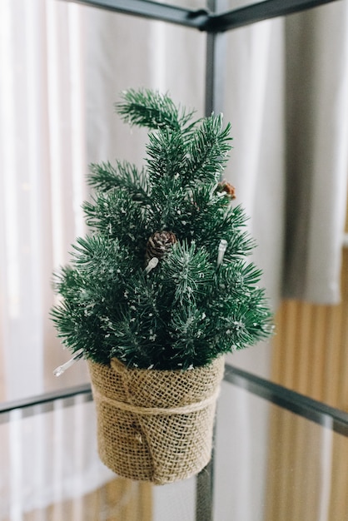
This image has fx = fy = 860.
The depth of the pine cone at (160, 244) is sixty centimetres.
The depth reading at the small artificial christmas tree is sixty centimetres.
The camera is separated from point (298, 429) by seventy-four centimetres.
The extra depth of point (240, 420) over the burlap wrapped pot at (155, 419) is seventeen centimetres.
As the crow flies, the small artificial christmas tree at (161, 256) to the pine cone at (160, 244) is one centimetre.
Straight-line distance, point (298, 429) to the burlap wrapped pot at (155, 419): eighteen centimetres.
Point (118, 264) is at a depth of sixty-one centimetres.
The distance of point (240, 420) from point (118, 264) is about twenty-four centimetres.
